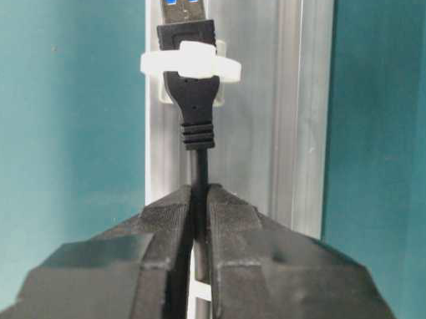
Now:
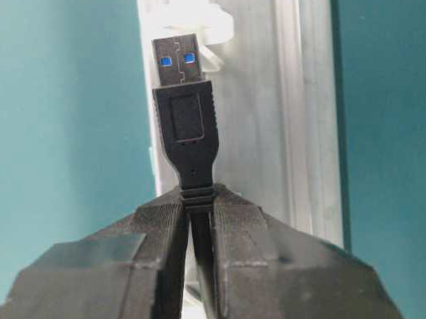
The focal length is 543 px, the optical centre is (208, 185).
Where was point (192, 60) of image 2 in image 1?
moved
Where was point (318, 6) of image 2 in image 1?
out of view
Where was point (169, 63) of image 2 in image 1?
moved
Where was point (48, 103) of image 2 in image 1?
out of view
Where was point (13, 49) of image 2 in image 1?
out of view
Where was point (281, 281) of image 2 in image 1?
on the gripper
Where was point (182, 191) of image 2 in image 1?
moved
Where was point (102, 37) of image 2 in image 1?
out of view
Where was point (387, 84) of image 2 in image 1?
out of view
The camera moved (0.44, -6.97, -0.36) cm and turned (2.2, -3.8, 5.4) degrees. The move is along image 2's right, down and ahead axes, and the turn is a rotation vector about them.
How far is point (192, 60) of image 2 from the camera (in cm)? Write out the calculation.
Same point in image 1: it moved, so can't triangulate
Depth by eye ~ 12.3 cm
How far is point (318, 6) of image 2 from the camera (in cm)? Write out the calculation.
Same point in image 1: out of view, so can't triangulate
Depth by eye ~ 17.3 cm
